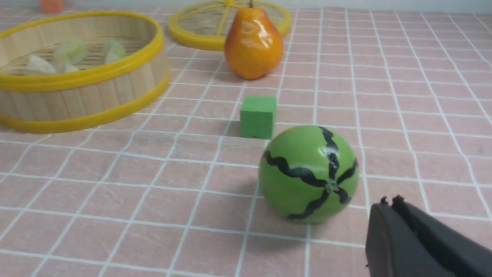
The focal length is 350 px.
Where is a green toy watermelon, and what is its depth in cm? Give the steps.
Pixel: (308, 179)
Endpoints: (264, 152), (353, 196)
Size in pixels = sqrt((353 - 264)^2 + (196 - 152)^2) = 99 px
Actual size ≈ 7.0 cm
Distance from the camera = focal length * actual size / size in pixels = 350 * 7.0 / 99 = 24.7 cm
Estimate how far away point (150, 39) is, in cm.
49.7
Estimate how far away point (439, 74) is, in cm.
47.5
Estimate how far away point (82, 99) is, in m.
0.37
